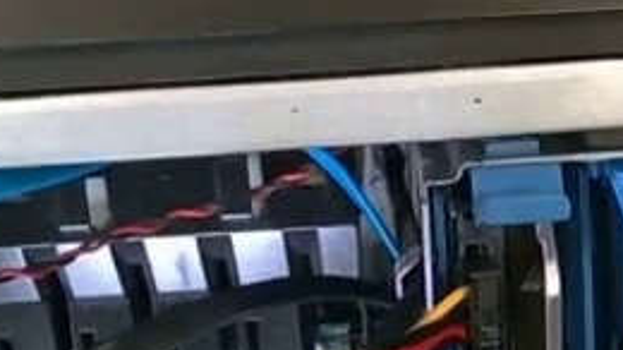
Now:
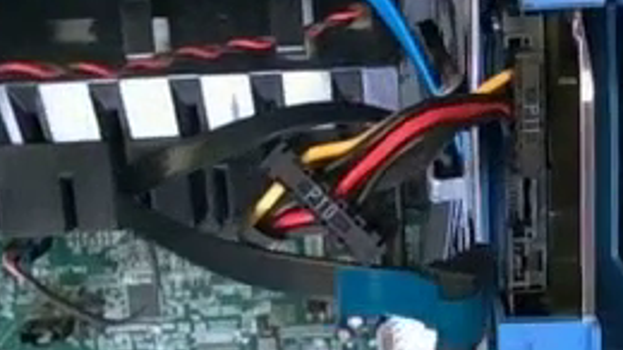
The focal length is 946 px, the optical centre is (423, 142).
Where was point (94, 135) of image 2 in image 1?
[33, 297]
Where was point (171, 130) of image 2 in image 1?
[117, 291]
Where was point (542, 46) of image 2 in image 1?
[502, 253]
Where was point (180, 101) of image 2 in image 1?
[124, 262]
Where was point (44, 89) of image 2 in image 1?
out of view
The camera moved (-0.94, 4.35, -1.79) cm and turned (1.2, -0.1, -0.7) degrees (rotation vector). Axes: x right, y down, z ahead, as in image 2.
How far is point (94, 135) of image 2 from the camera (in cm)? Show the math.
In image 1: (33, 297)
Lens distortion: small
Corrected for the turn = (33, 297) rotated by (-1.2, 0.1, 0.7) degrees = (32, 313)
Shift in y = 313 - 135 = 178 px
Pixels from centre = 313 - 142 = 171 px
Depth = (focal length · move down - pixels from centre · move ahead) / shift = (946 · 4.35 - 171 · (-1.79)) / 178 = (4115.1 - (-306.09)) / 178 = 4421.19 / 178 = 24.8 cm
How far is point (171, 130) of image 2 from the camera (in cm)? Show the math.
In image 1: (117, 291)
Lens distortion: small
Corrected for the turn = (117, 291) rotated by (-1.2, 0.1, 0.7) degrees = (116, 308)
Shift in y = 308 - 130 = 178 px
Pixels from centre = 308 - 142 = 166 px
Depth = (focal length · move down - pixels from centre · move ahead) / shift = (946 · 4.35 - 166 · (-1.79)) / 178 = (4115.1 - (-297.14)) / 178 = 4412.24 / 178 = 24.8 cm
